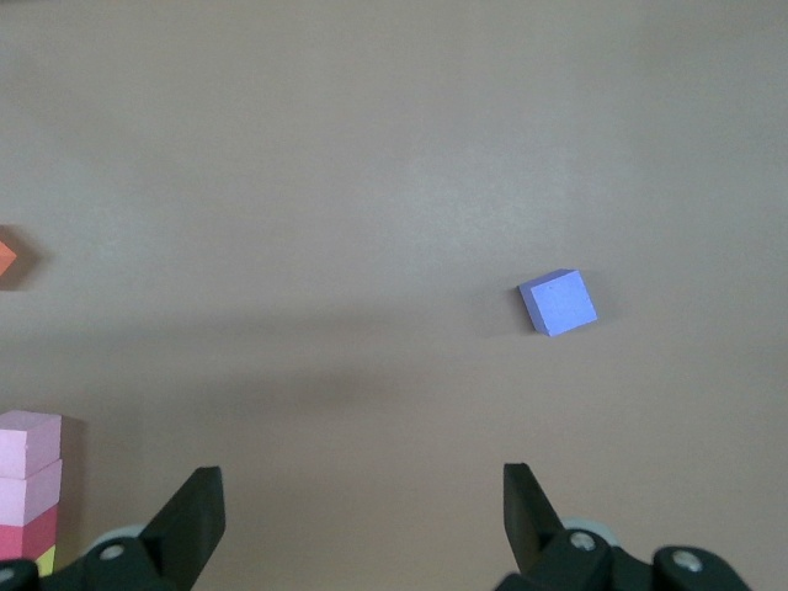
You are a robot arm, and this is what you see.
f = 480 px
Turn the picture upside down. Is the pink matte foam cube @ (26, 499) now to the left or right of the purple block @ (557, 296)?
Right.

Turned upside down by a half turn, would the image show the purple block @ (557, 296) in its left half?
Yes.

